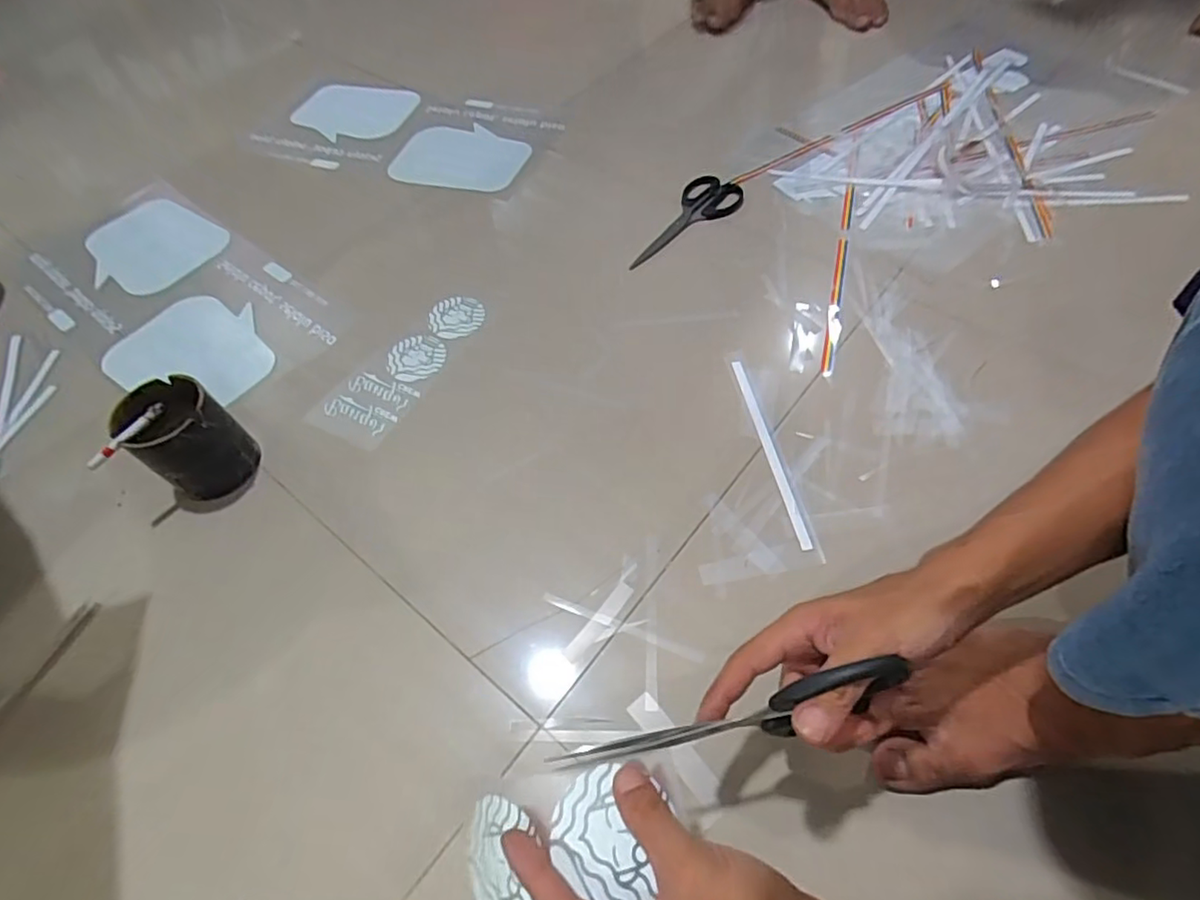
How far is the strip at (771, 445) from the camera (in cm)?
57.9
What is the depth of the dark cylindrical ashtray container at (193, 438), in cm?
56.5
